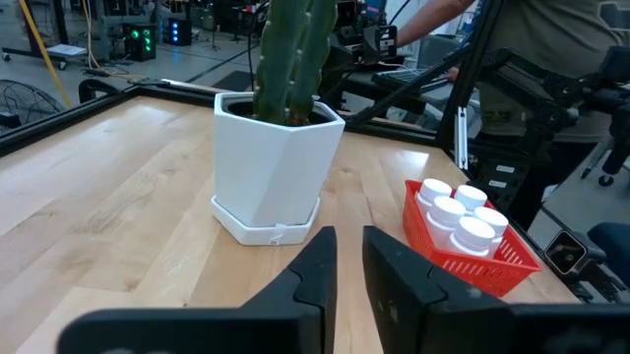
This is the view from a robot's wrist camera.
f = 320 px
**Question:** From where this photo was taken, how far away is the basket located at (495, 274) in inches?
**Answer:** 13.1 inches.

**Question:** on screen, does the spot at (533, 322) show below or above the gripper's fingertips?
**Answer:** Below.

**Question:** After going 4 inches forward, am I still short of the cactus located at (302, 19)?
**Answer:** Yes.

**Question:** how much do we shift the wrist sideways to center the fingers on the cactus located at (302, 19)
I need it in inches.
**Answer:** Left by 1.0 inches.

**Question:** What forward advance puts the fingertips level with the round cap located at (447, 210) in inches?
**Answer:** 8.7 inches.

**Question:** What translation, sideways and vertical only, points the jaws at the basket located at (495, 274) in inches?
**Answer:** Right by 6.9 inches, down by 6.0 inches.

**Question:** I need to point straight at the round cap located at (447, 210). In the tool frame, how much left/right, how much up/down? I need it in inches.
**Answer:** Right by 5.2 inches, down by 3.8 inches.

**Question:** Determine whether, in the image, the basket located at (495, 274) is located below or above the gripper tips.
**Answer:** Below.

